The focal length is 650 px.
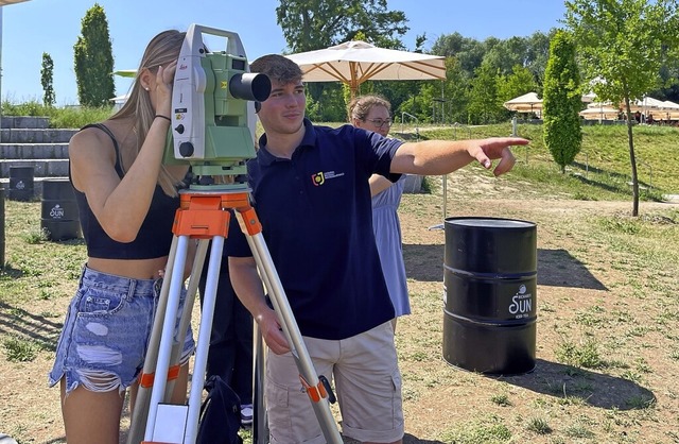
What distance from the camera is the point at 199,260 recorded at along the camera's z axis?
1.74 m

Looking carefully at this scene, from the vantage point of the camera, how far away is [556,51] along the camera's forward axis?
2267 centimetres

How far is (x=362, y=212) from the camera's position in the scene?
2406 mm

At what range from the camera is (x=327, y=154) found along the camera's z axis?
7.63 ft

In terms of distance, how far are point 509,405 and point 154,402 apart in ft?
10.4

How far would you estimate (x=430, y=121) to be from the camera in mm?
41344

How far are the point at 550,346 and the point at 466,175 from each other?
1451 centimetres

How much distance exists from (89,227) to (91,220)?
0.03m

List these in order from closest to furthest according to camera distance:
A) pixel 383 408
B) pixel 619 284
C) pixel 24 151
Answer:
pixel 383 408
pixel 619 284
pixel 24 151

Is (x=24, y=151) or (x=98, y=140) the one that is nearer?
(x=98, y=140)

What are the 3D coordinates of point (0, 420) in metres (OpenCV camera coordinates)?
(-2.02, 1.18, 3.86)

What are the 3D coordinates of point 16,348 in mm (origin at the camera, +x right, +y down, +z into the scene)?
(-2464, 967, 4922)

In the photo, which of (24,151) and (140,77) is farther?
(24,151)

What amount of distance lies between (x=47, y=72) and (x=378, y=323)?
31852 millimetres

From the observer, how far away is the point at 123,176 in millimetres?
1800

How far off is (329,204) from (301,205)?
10 cm

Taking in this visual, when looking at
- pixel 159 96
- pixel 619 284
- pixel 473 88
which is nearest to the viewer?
pixel 159 96

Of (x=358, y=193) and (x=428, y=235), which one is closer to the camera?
(x=358, y=193)

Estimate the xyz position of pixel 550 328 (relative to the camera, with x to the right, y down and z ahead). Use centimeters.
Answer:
(193, 98, 590)

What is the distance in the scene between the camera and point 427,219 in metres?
12.6

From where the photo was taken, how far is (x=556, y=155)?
22125 mm

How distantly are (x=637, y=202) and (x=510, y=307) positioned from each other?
11.2 metres

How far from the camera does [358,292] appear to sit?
232 cm
